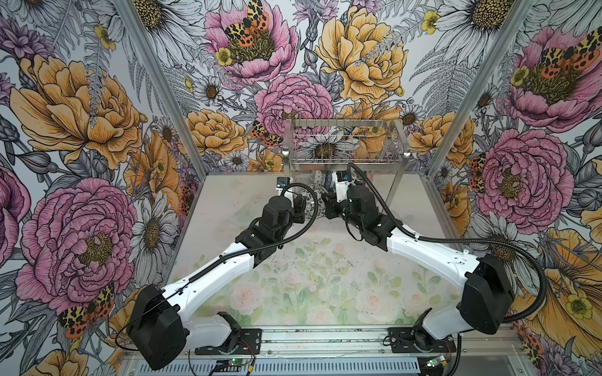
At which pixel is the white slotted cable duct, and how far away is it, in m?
(391, 367), 0.719 m
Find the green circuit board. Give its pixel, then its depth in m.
(233, 361), 0.715 m
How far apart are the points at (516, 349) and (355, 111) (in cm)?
99.7
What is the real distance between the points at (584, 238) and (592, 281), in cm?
10.2
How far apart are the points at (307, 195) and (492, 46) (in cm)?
82.1
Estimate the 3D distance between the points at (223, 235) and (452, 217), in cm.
103.8
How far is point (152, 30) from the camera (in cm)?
77.5
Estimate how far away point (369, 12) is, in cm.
75.7
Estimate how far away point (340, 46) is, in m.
0.832
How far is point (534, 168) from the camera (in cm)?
71.5
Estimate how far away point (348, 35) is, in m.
0.803
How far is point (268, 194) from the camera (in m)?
1.137
